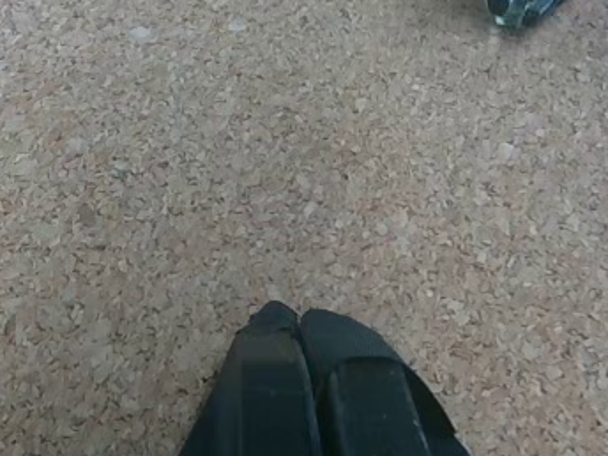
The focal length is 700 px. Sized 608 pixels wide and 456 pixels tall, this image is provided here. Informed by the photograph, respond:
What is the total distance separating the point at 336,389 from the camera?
0.076m

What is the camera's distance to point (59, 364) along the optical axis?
9.7cm

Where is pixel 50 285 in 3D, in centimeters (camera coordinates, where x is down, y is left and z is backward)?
(0.9, 3.9, -10.4)

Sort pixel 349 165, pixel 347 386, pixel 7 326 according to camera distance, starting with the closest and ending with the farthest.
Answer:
1. pixel 347 386
2. pixel 7 326
3. pixel 349 165

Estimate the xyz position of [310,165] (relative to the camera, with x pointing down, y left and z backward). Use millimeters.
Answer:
(-11, -1, -124)

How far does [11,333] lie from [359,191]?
6.1 centimetres

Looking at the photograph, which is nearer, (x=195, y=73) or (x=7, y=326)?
(x=7, y=326)

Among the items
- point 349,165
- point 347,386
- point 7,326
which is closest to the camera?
point 347,386

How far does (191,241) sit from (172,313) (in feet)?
0.044

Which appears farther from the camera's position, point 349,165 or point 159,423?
point 349,165

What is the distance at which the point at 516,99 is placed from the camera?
0.140m

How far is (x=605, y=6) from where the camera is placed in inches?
6.30

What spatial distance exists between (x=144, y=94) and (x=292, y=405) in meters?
0.075

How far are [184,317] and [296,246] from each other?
22 mm

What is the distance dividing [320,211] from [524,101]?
0.050 m

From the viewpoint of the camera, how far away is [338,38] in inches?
5.60

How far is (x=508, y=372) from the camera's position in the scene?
108 millimetres

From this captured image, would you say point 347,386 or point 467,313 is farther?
point 467,313

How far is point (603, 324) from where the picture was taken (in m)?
0.115

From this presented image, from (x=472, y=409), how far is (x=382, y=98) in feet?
0.200

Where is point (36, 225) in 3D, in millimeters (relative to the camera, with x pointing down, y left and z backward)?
(0, 43, -109)

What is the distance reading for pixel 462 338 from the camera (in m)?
0.110

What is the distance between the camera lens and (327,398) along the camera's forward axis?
75mm
